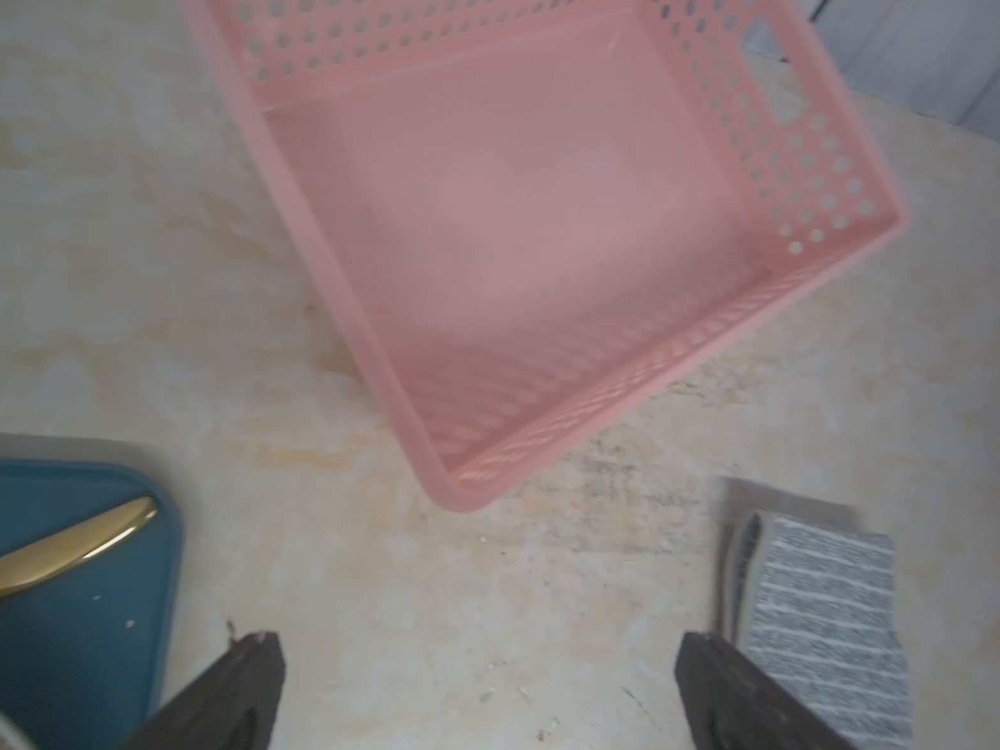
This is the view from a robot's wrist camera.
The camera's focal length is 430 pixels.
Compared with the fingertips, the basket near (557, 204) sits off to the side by 66 mm right.
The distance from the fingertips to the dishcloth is 298 mm.
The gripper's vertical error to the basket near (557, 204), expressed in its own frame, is 62 mm up.
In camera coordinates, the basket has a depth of 286 mm.
